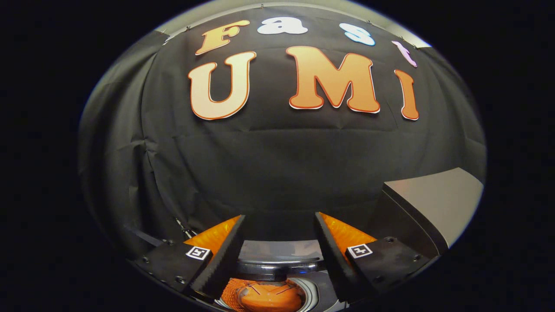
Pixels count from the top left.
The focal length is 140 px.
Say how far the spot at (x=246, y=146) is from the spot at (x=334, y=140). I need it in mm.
Best guess: 311 mm.
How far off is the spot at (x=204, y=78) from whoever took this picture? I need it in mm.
It's roughly 399 mm from the lens.
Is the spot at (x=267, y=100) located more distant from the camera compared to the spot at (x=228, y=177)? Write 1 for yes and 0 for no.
0
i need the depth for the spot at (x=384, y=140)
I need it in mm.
Estimated at 448 mm.
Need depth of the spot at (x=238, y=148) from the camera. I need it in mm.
Maybe 489 mm.
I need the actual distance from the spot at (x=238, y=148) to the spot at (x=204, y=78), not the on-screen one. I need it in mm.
My estimate is 369 mm.
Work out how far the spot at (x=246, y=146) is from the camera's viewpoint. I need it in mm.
The depth is 483 mm.
